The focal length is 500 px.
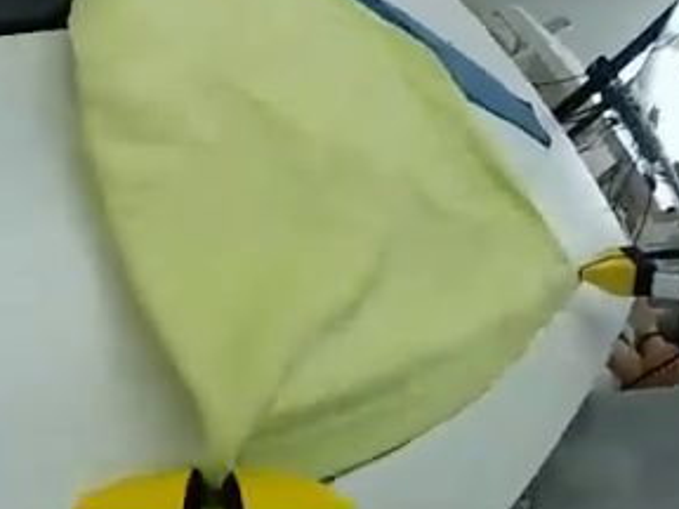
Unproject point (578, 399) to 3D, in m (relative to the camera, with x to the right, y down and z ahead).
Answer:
(0.184, 0.102, 0.328)

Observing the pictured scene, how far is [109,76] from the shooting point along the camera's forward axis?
0.580 ft

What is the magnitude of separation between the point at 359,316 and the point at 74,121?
0.451 ft

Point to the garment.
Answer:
[300, 201]

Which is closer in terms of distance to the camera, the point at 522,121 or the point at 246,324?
the point at 246,324

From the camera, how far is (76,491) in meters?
0.11

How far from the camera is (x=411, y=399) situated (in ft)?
0.67

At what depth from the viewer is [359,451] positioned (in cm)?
17.4

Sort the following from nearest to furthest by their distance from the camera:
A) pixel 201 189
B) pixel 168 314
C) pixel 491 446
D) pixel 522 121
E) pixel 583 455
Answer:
pixel 168 314, pixel 201 189, pixel 491 446, pixel 583 455, pixel 522 121

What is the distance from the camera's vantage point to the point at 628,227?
1545 millimetres

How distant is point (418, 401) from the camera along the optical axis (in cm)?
20.7

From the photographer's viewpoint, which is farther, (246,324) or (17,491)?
(246,324)

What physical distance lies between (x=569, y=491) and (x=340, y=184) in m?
0.23

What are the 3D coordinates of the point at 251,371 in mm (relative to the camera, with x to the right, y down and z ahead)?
(-27, 36, 150)

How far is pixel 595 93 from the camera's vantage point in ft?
3.14

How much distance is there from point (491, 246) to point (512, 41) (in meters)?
3.03

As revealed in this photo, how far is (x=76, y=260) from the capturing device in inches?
5.52

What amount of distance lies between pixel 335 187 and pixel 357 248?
0.115 ft
